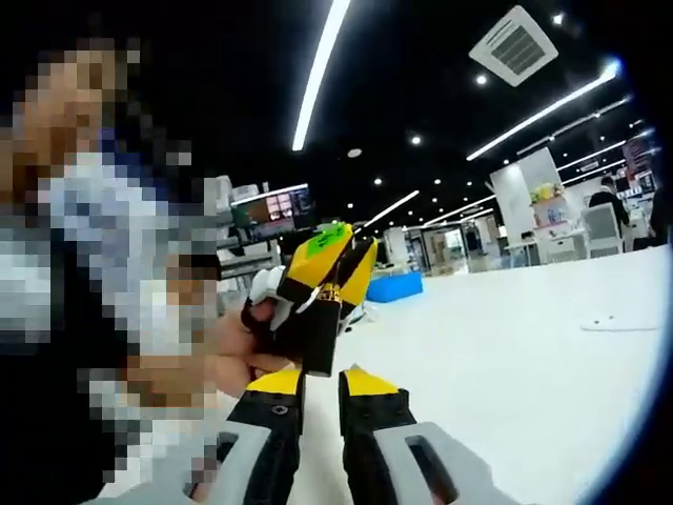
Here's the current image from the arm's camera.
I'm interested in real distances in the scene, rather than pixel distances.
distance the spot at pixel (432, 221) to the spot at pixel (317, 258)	600 cm
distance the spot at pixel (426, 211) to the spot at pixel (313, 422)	594 cm
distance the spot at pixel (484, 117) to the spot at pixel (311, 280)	429 cm
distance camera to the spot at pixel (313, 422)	20 cm
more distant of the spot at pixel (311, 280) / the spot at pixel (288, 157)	The spot at pixel (288, 157)
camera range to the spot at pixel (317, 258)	14 cm
